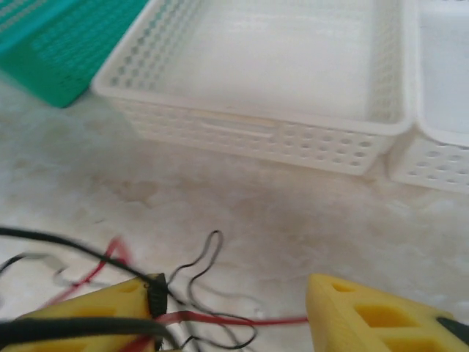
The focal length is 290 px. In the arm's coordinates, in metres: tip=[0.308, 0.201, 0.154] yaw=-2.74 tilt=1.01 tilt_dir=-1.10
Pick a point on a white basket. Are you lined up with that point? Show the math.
White basket: pixel (294, 82)
Going straight down, the gripper lands at: (256, 327)
Gap right in the image ≈ 0.057 m
Gap up in the image ≈ 0.251 m
Image right, in the arm's axes = (cos(yaw), sin(yaw)) = (cos(-2.74), sin(-2.74)) = (-0.920, -0.391)
Image up, in the arm's axes = (-sin(yaw), cos(yaw)) = (0.391, -0.920)
Move = gap right · image right + gap up · image up = 0.057 · (-0.920, -0.391) + 0.251 · (0.391, -0.920) = (0.046, -0.253) m
Goal = tip + move = (0.308, 0.201) + (0.046, -0.253) = (0.354, -0.052) m
Length of the move = √(0.046² + (-0.253)²) = 0.257 m
Lined up (within 0.02 m)? 0.257 ≥ 0.02, so no
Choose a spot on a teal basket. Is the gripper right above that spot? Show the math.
Teal basket: pixel (56, 42)
Going straight down, the gripper lands at: (256, 327)
Gap right in the image ≈ -0.185 m
Gap up in the image ≈ 0.251 m
Image right, in the arm's axes = (cos(yaw), sin(yaw)) = (cos(-2.74), sin(-2.74)) = (-0.920, -0.391)
Image up, in the arm's axes = (-sin(yaw), cos(yaw)) = (0.391, -0.920)
Move = gap right · image right + gap up · image up = -0.185 · (-0.920, -0.391) + 0.251 · (0.391, -0.920) = (0.268, -0.159) m
Goal = tip + move = (0.308, 0.201) + (0.268, -0.159) = (0.576, 0.042) m
Length of the move = √(0.268² + (-0.159)²) = 0.312 m
Lined up (within 0.02 m)? 0.312 ≥ 0.02, so no
